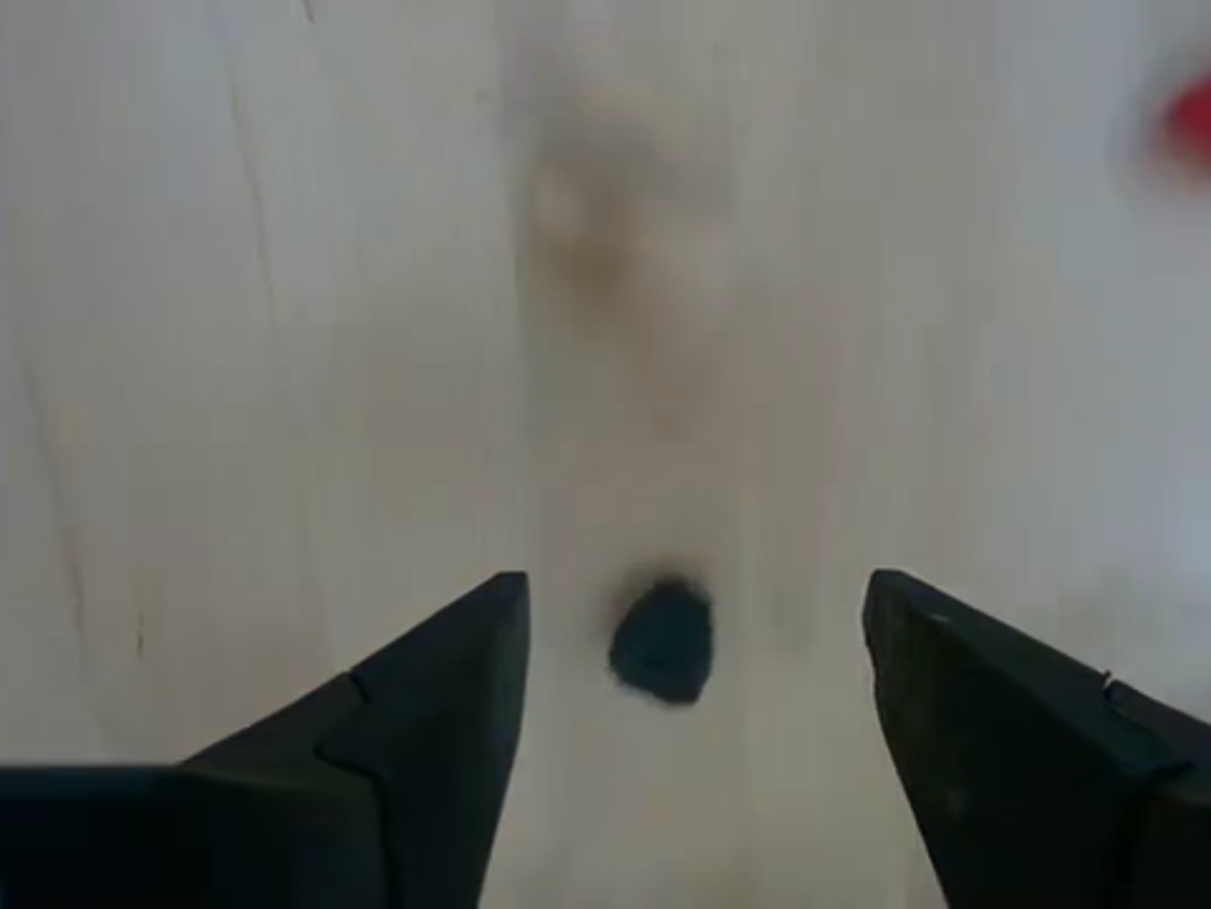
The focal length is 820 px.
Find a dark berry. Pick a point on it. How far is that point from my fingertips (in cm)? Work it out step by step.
Where the fingertips would meet: at (696, 605), depth ≈ 11.0 cm
Dark berry: at (664, 642), depth ≈ 18.2 cm
Forward = object depth - fingertip depth = 18.2 - 11.0 = 7.2 cm
Right of the fingertips ≈ 0.0 cm
Down from the fingertips ≈ 2.1 cm
Total distance = sqrt(forward^2 + right^2 + down^2) = sqrt(7.2^2 + 0.0^2 + 2.1^2) = 7.5 cm
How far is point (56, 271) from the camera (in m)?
0.147
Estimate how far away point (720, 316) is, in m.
0.168
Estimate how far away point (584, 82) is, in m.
0.153
